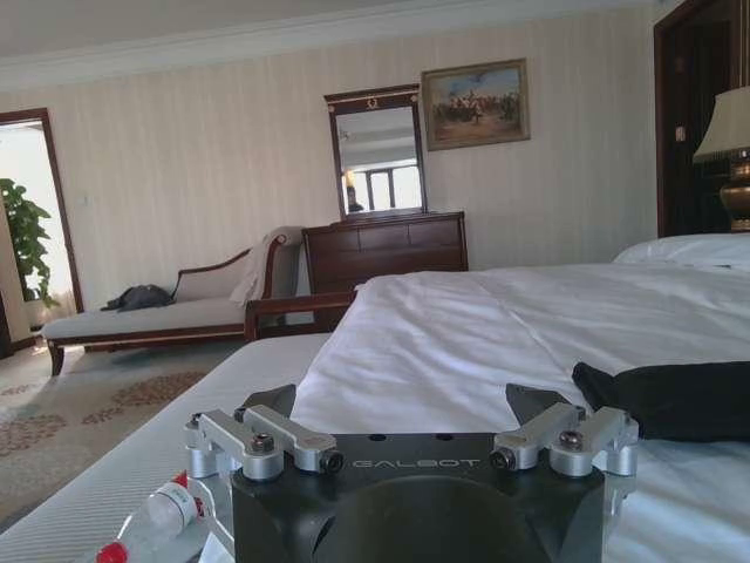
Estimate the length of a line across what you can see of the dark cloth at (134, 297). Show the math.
True span ≈ 45.8 cm
Edge pixels: (108, 301), (167, 293)
Span in the image = √((167 - 108)² + (301 - 293)²) = 60 px
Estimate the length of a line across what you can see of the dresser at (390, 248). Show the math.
True span ≈ 113.4 cm
Edge pixels: (309, 261), (464, 238)
Span in the image = √((464 - 309)² + (261 - 238)²) = 157 px
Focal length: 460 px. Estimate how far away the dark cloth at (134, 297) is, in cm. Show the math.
Depth = focal length · true span / span in the image = 460 · 45.8 / 60 = 351.1 cm
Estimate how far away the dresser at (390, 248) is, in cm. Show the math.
Depth = focal length · true span / span in the image = 460 · 113.4 / 157 = 332.3 cm
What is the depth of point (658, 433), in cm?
42.6
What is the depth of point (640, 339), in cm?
73.0
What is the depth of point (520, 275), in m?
1.50
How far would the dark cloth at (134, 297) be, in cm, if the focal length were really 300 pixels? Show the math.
Depth = focal length · true span / span in the image = 300 · 45.8 / 60 = 229.0 cm
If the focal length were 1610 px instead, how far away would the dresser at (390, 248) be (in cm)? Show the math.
Depth = focal length · true span / span in the image = 1610 · 113.4 / 157 = 1162.9 cm
